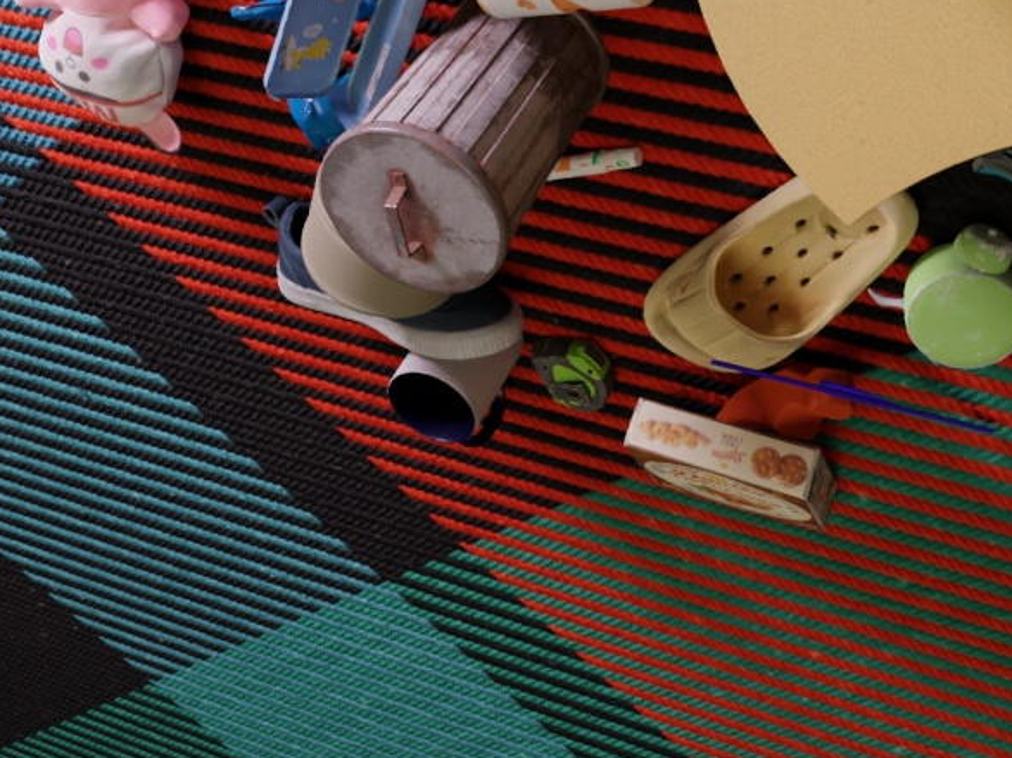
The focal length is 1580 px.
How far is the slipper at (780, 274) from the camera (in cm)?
112.9
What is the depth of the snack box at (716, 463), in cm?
123.0
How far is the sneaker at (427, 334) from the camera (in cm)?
127.0
